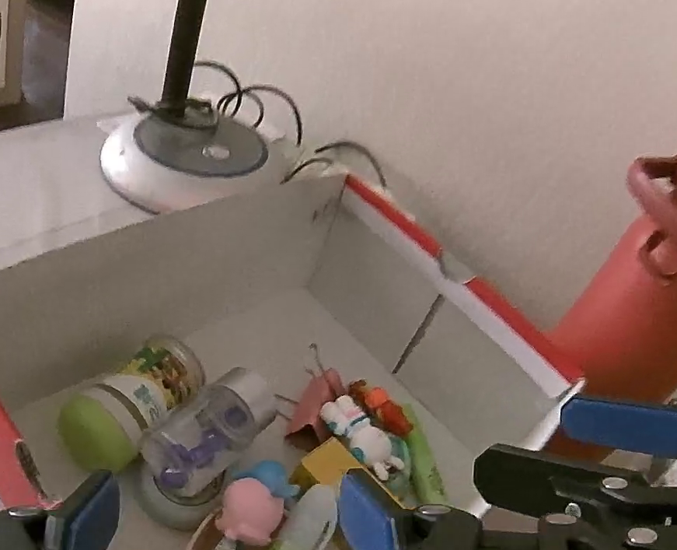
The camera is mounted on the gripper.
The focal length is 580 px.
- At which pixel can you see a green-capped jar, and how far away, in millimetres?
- (x=126, y=403), 266 mm
